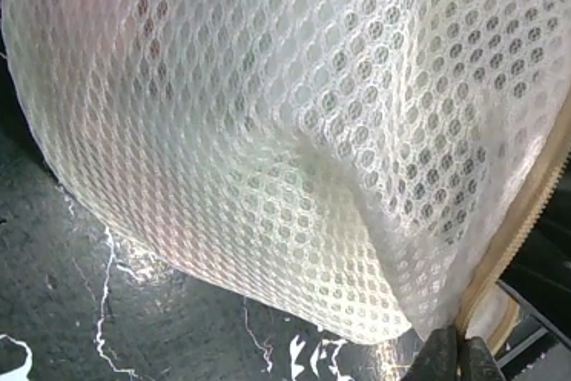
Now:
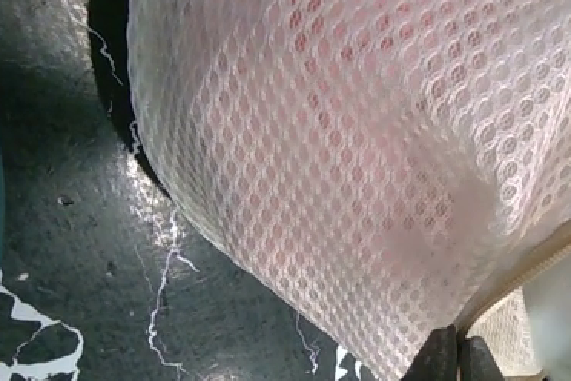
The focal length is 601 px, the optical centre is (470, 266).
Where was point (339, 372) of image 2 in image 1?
[296, 369]
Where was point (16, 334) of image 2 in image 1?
out of view
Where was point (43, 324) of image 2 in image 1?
out of view
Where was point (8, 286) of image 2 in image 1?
out of view
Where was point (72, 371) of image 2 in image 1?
out of view
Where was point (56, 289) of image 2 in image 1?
out of view
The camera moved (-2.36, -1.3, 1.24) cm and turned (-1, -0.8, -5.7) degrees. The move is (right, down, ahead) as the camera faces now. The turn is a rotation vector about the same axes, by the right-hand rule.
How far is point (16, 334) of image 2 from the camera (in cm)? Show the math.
Match in image 1: out of view, so can't triangulate
Depth ~ 17.8 cm
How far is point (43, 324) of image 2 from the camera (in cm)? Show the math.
Match in image 1: out of view, so can't triangulate
Depth ~ 18.2 cm
